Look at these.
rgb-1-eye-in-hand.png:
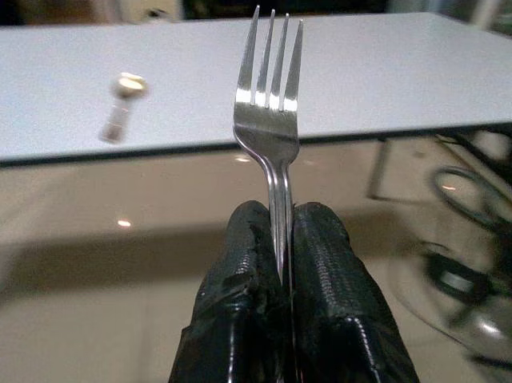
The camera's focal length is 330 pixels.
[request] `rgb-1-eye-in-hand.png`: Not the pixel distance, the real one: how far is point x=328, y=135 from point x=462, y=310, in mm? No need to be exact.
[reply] roughly 812 mm
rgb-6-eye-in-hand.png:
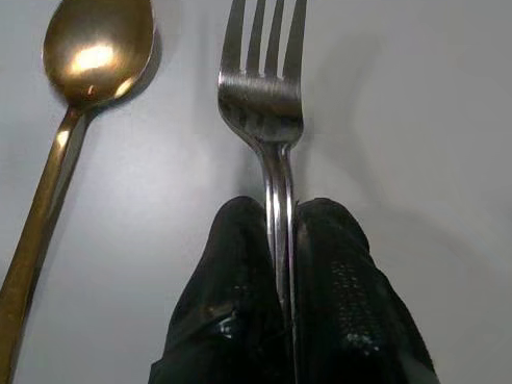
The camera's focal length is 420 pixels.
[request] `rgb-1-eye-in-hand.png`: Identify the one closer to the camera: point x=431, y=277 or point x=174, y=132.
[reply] Point x=174, y=132 is nearer the lens.
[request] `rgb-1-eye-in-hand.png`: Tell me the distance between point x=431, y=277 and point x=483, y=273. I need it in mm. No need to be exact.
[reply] Looks like 156 mm.
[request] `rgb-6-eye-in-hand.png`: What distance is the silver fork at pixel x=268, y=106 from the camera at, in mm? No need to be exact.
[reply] It's roughly 113 mm from the lens.
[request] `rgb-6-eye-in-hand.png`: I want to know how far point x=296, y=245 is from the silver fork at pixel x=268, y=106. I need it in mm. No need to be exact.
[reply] They're about 43 mm apart.
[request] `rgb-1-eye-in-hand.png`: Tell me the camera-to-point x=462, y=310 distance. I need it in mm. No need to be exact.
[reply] About 897 mm from the camera.
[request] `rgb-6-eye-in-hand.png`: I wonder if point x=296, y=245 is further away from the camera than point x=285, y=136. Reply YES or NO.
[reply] NO
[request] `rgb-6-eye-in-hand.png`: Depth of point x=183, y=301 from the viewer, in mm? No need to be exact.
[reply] It's about 71 mm away.
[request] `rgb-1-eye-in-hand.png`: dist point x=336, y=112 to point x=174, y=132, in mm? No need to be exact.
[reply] They're about 206 mm apart.
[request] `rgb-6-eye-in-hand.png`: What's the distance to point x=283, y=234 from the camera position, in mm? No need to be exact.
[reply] 97 mm from the camera.
